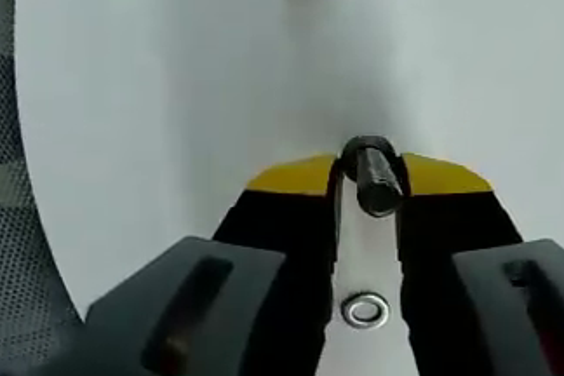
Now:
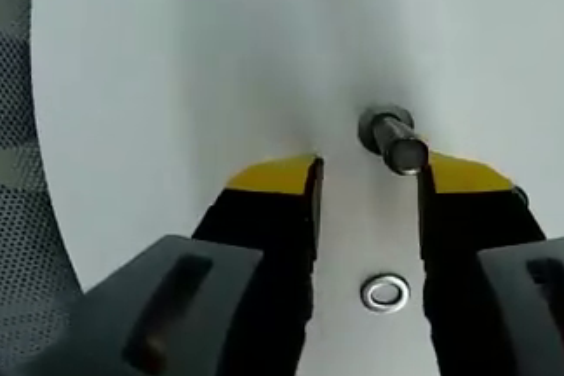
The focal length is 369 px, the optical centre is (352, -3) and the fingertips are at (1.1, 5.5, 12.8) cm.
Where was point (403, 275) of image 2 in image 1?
[382, 294]
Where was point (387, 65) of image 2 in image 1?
[363, 90]
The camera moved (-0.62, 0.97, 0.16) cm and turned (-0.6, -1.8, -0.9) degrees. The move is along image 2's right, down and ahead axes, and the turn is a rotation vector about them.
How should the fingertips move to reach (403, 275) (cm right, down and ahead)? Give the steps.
In image 1: (382, 294)
Lens distortion: too large to triangulate
Depth by eye: about 11.3 cm
Right of the camera: about 2.0 cm
Down from the camera: about 10.8 cm
From the fingertips = (right, down, depth) - fingertips = (2.0, 10.8, 11.3) - (1.1, 5.5, 12.8) = (0.9, 5.3, -1.5) cm
Is that point where the fingertips would close? no
